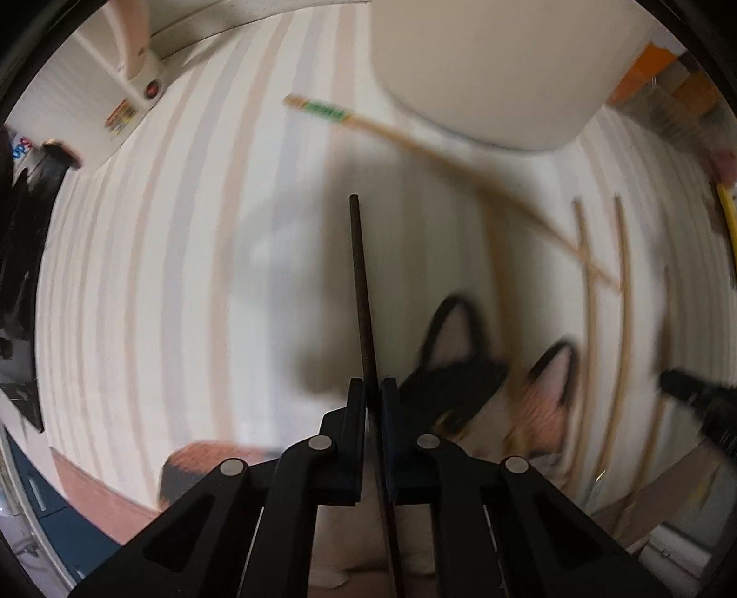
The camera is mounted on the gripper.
Prompt: i need the depth for the cat-face holder at (485, 382)
Roughly is fine.
Response: 123 millimetres

Prompt: depth of the striped tablecloth at (182, 252)
Roughly is fine.
Response: 142 millimetres

Prompt: What's the camera's distance to the dark chopstick at (361, 285)? Roughly is fine.
Response: 131 millimetres

Prompt: What's the distance to pixel (310, 220) from the camera position? Roughly is fine.
Response: 138 millimetres

Prompt: pixel (465, 236) further than 60 millimetres from cam
Response: Yes

